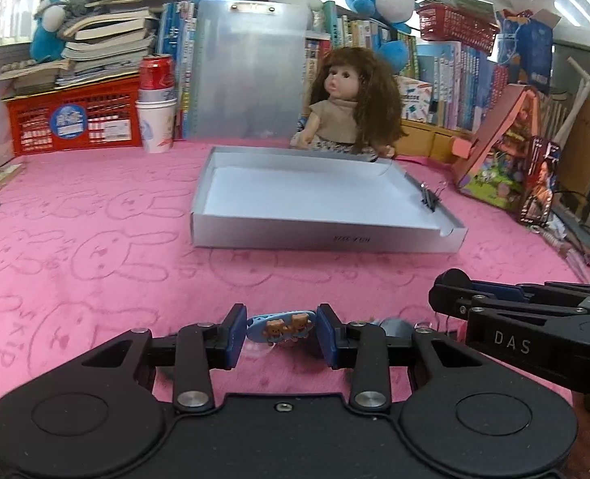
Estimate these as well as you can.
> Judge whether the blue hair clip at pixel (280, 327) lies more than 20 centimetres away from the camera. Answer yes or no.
No.
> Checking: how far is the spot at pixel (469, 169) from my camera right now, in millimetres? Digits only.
488
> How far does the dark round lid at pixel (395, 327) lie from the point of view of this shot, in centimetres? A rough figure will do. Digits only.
21
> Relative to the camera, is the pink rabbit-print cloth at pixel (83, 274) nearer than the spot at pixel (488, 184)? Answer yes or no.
Yes.
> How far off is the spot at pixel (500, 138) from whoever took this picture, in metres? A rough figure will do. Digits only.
0.44
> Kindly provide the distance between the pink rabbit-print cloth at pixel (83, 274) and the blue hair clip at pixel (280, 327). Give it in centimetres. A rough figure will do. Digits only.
20
